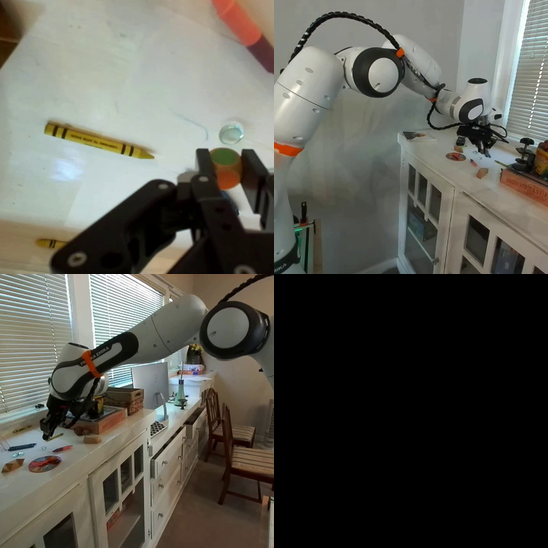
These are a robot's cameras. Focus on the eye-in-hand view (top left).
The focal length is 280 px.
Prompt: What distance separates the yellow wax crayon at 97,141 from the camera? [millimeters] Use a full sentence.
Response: The camera sees the yellow wax crayon at 97,141 at a depth of 221 millimeters.

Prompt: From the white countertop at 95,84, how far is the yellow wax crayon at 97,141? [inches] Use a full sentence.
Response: distance from the white countertop at 95,84 to the yellow wax crayon at 97,141 is roughly 2.0 inches

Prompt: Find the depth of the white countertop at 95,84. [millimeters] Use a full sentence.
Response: The distance between the lens and the white countertop at 95,84 is 187 millimeters.

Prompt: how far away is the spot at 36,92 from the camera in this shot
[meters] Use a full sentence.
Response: Seen from the camera, the spot at 36,92 lies at a depth of 0.198 meters.

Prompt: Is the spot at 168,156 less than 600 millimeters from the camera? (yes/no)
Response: Yes.

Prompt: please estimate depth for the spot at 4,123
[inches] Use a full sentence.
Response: Along the camera's viewing axis, the spot at 4,123 is 8.8 inches out.

